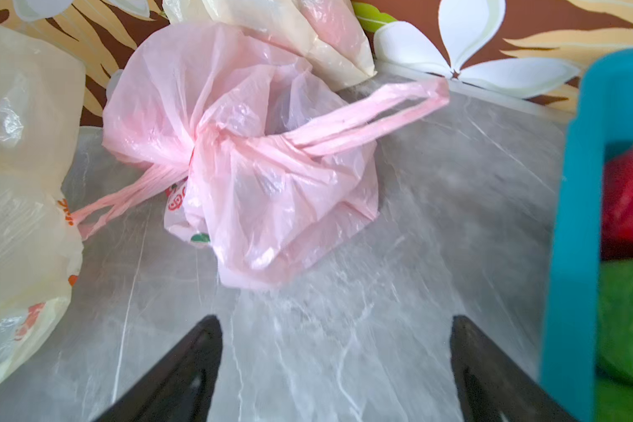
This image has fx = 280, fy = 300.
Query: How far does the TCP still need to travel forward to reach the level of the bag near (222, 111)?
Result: Close to 15 centimetres.
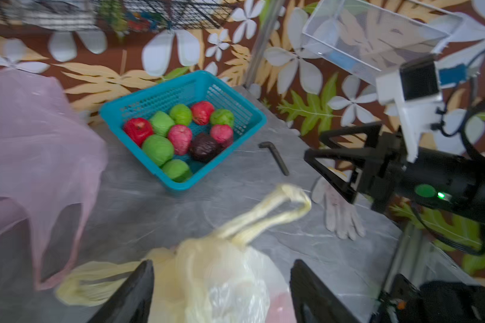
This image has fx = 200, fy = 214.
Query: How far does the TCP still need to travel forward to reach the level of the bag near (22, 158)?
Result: Close to 23 centimetres.
